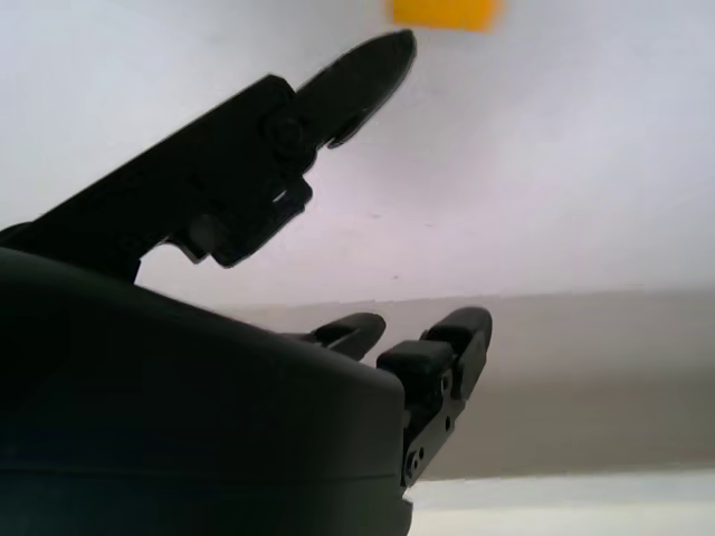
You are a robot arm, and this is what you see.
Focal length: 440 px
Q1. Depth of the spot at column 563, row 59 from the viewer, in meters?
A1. ~0.287 m

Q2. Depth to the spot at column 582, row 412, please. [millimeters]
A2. ~711 mm

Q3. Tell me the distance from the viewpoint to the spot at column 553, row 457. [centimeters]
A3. ~69.9 cm

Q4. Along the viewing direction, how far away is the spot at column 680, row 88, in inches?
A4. ~12.4 in

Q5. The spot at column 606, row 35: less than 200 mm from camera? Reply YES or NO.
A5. NO

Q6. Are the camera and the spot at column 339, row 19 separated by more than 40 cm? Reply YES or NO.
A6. NO

